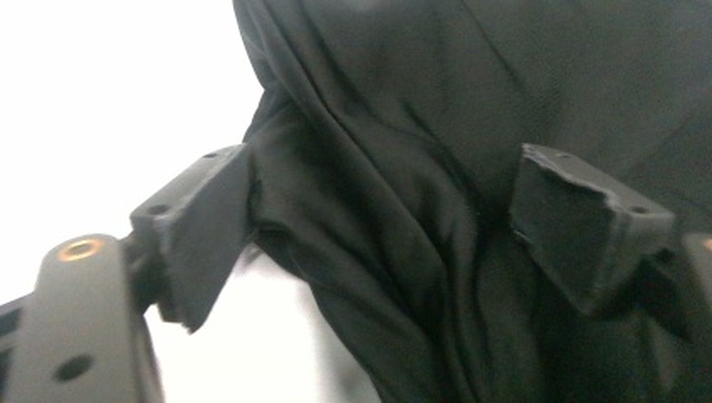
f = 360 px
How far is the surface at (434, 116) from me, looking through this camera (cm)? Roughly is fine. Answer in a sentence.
The surface at (434, 116) lies at roughly 12cm from the camera.
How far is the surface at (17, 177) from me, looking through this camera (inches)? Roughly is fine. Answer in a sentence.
The surface at (17, 177) sits 4in from the camera.
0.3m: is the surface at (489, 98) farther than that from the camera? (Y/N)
N
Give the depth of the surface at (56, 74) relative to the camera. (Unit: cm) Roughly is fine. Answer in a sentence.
The camera is separated from the surface at (56, 74) by 11cm.
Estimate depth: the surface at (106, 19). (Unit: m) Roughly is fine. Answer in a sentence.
From where the picture was taken, the surface at (106, 19) is about 0.12m away.
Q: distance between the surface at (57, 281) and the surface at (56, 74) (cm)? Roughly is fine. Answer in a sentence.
Measured in 3D, the distance from the surface at (57, 281) to the surface at (56, 74) is 9cm.
